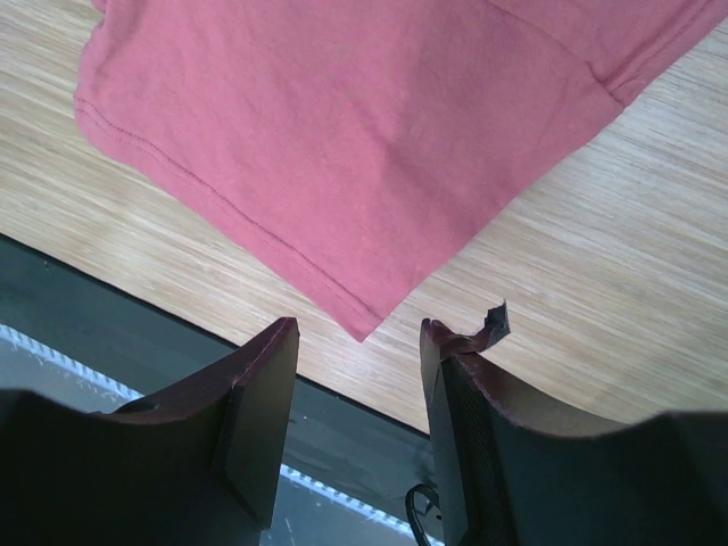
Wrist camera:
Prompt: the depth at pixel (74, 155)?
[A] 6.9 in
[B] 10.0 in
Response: [B]

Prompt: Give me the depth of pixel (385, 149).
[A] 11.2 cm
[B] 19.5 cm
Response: [B]

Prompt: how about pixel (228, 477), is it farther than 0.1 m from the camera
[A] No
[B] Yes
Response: [A]

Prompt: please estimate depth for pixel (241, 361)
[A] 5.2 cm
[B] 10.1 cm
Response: [B]

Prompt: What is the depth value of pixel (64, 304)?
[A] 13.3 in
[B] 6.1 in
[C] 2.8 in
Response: [A]

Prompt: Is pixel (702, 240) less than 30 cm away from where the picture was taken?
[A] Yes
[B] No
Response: [A]

